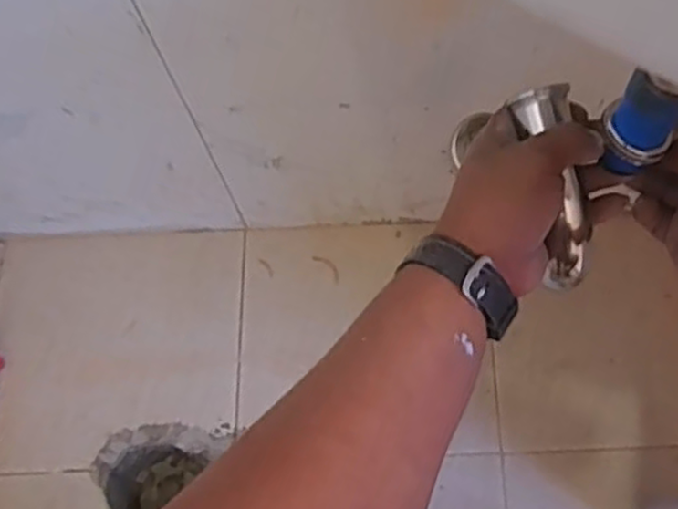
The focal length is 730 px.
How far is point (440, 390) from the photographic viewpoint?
1.170 ft

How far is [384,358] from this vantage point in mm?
346

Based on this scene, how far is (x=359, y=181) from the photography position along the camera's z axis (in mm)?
816

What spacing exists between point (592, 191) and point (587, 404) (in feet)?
1.505

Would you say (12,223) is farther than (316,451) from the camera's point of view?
Yes

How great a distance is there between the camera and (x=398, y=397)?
0.341 metres

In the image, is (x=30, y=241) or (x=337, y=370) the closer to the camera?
(x=337, y=370)

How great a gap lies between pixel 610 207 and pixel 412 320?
0.546 feet

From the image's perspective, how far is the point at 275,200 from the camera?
2.853ft

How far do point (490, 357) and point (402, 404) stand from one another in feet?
1.716

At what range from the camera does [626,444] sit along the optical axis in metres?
0.805

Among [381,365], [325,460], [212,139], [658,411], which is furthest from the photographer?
[658,411]

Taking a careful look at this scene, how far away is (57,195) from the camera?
2.822 ft

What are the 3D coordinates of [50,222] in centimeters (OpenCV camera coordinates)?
(-35.0, -4.0, 94.3)

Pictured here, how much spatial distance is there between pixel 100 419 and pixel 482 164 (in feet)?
2.099

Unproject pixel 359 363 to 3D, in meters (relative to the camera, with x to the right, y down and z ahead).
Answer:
(0.010, 0.052, 0.347)

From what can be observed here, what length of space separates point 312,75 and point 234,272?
354 millimetres

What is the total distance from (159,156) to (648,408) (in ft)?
2.015

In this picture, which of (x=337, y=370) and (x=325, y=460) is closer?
(x=325, y=460)

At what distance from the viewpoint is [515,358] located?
833 millimetres

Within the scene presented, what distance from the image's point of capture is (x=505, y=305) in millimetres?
383

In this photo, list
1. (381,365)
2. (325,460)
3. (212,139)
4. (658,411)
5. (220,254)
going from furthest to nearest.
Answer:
(220,254) → (658,411) → (212,139) → (381,365) → (325,460)

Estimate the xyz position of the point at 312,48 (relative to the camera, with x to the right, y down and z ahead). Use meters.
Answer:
(-0.020, -0.169, 0.607)
